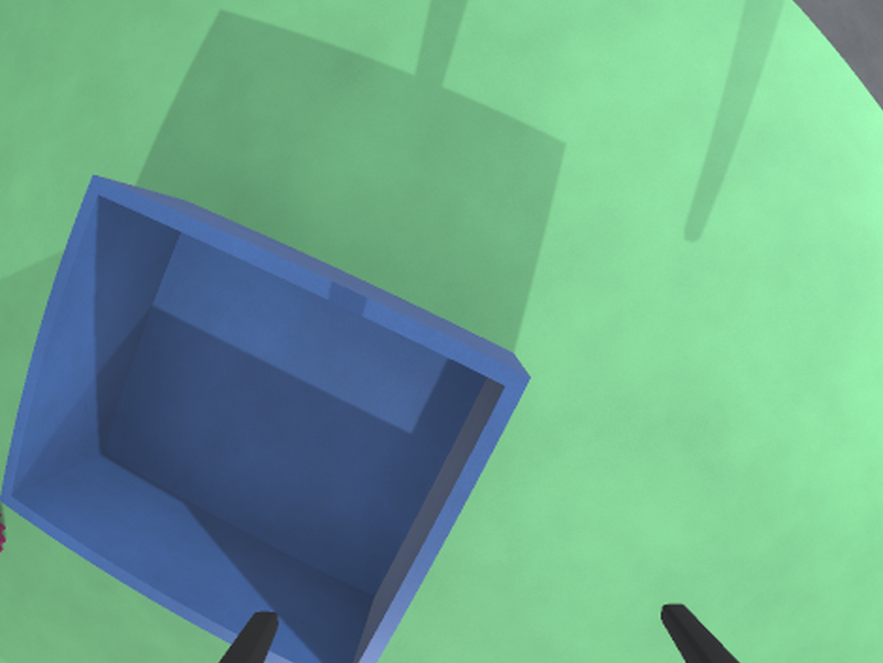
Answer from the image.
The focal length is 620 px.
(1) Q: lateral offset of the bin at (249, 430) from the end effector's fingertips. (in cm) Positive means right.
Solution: -8.5
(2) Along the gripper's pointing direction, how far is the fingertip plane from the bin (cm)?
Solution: 10.0
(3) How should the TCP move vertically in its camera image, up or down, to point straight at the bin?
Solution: up
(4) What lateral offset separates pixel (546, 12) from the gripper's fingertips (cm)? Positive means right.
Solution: 3.5
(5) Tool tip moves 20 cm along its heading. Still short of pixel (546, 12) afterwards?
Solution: Nope
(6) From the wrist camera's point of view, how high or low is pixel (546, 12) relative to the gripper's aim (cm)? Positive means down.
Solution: -19.7
